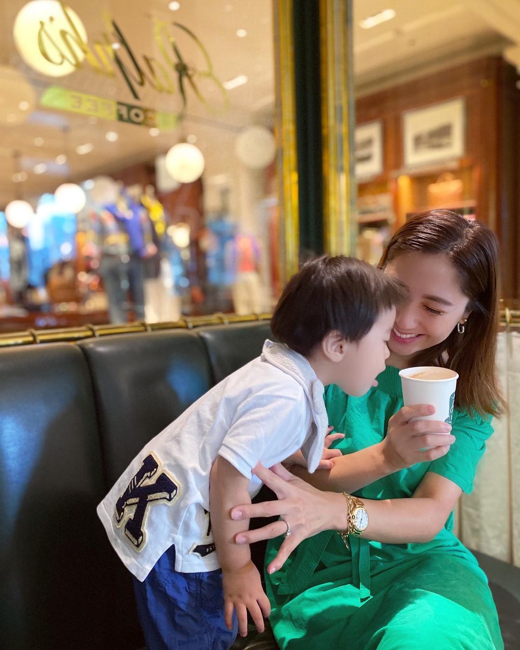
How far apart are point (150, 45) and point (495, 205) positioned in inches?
164

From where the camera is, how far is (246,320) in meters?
1.80

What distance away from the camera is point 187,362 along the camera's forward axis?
139cm

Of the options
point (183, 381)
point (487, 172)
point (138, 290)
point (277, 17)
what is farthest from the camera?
point (138, 290)

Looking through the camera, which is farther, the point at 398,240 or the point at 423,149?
the point at 423,149

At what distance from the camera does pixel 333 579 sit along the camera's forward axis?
110cm

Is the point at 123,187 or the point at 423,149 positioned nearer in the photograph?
the point at 423,149

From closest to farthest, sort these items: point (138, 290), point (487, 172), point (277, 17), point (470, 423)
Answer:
1. point (470, 423)
2. point (277, 17)
3. point (487, 172)
4. point (138, 290)

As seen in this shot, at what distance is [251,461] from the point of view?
2.73 feet

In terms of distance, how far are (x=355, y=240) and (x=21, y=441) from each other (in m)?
1.60

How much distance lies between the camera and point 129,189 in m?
10.3

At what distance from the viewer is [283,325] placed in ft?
3.18

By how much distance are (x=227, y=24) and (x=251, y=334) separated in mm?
1493

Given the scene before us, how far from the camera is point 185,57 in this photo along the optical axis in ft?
7.01

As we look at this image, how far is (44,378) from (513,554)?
146 cm

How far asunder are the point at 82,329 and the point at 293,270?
3.16 feet

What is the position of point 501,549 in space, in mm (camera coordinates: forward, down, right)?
(1641, 700, 752)

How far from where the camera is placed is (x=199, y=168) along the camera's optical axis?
19.1 ft

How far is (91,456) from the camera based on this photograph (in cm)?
120

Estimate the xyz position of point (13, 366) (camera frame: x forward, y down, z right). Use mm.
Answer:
(1117, 87, -523)

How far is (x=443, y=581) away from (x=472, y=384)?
0.40 meters

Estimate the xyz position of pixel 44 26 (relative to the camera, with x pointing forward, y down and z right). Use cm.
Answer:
(192, -109, -79)
